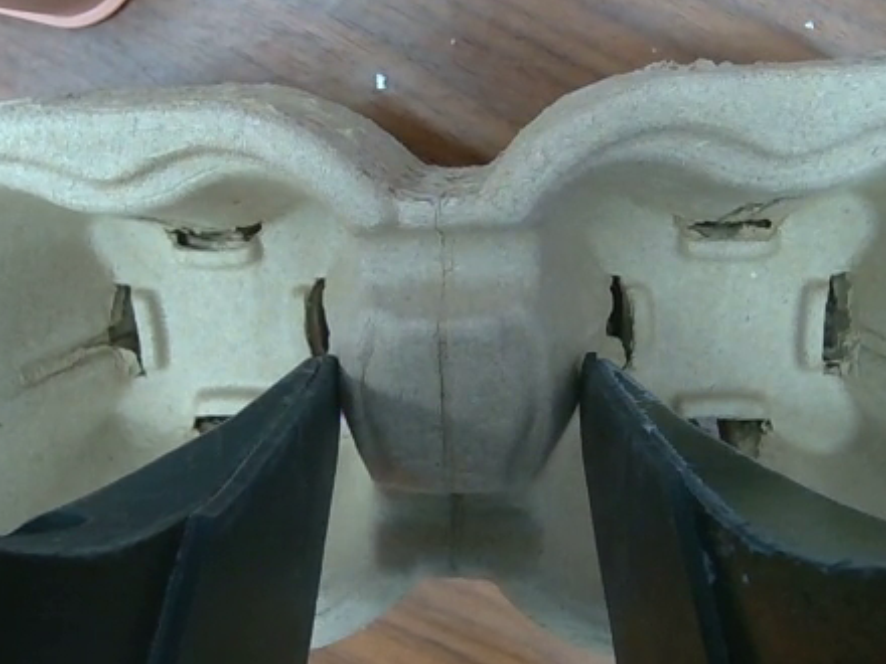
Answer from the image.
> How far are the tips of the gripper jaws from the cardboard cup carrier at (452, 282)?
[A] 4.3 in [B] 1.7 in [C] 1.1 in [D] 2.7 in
C
